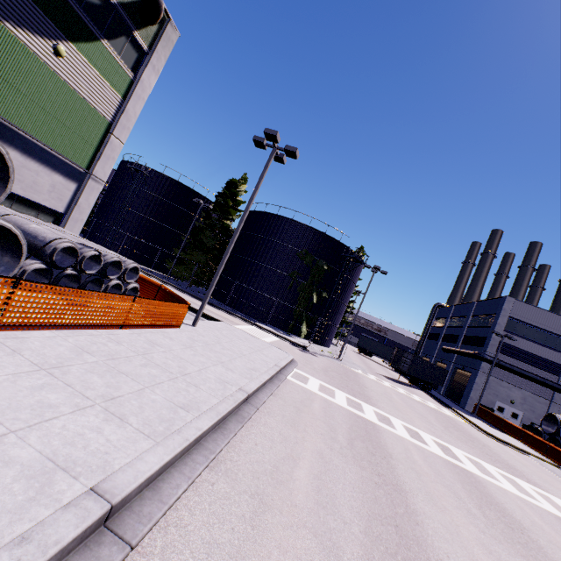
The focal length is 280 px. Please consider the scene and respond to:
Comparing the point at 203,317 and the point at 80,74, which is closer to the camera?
the point at 80,74

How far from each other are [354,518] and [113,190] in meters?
44.4

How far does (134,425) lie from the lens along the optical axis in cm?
446

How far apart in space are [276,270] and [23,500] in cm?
2943

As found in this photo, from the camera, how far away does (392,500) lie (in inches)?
244

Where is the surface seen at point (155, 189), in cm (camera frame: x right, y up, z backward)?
(-1653, 1201, -3712)

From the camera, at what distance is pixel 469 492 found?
28.3 ft

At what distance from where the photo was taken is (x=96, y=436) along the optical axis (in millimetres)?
3877

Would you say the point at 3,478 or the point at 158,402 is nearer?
the point at 3,478

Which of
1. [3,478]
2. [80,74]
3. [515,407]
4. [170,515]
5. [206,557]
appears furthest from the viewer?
[515,407]

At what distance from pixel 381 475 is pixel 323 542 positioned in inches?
147

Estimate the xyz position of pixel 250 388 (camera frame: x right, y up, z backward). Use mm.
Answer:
(-897, -3211, -8320)

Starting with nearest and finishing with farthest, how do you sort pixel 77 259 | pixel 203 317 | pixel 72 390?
pixel 72 390 < pixel 77 259 < pixel 203 317

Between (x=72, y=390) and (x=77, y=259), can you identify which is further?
(x=77, y=259)

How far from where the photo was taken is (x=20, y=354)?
5.01 meters

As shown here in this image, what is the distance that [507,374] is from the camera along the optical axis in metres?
34.1

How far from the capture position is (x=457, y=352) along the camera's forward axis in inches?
1550

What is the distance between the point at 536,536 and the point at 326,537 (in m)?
7.68

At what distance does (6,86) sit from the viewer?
1102 centimetres

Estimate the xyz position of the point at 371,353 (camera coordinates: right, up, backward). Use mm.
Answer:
(17971, -14498, -55562)

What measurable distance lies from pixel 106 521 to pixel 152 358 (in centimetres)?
466

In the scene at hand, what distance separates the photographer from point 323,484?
18.5 ft

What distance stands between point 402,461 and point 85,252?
1291 cm
